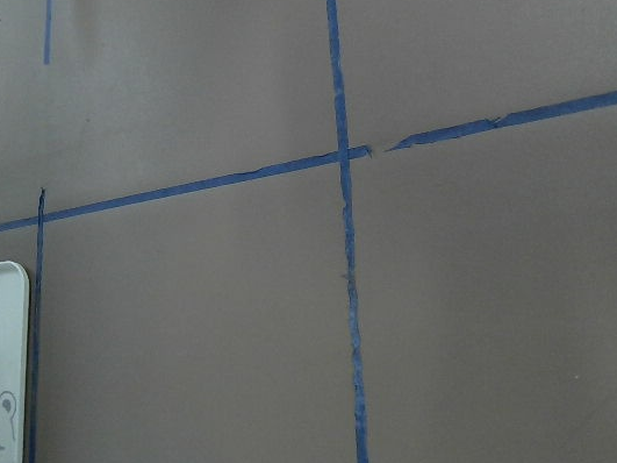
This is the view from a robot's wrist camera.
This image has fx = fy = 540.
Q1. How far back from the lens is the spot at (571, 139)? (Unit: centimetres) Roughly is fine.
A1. roughly 41 centimetres

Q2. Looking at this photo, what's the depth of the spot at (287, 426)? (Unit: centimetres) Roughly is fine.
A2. roughly 47 centimetres

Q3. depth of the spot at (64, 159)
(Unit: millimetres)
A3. roughly 650 millimetres

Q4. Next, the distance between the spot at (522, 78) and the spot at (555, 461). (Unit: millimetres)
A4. roughly 286 millimetres

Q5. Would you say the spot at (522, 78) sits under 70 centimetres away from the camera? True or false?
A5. true

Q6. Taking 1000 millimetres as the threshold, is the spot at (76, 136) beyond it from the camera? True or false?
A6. false

